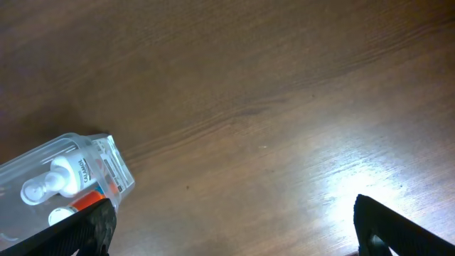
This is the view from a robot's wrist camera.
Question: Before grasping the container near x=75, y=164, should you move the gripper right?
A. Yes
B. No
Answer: B

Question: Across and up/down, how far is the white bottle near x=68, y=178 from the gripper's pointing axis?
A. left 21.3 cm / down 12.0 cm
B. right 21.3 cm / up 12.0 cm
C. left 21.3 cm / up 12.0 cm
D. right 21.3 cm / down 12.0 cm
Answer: A

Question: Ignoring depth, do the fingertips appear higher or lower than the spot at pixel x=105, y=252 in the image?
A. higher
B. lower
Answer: A

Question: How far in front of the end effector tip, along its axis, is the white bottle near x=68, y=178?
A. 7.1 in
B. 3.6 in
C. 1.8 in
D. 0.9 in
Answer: A

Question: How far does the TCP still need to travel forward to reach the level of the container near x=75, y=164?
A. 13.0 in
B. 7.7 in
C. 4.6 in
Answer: B

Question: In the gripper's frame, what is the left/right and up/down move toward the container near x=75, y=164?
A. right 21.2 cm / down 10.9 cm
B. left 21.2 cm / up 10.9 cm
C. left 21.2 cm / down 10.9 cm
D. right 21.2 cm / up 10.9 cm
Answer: C

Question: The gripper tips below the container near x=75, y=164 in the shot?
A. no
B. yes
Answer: B

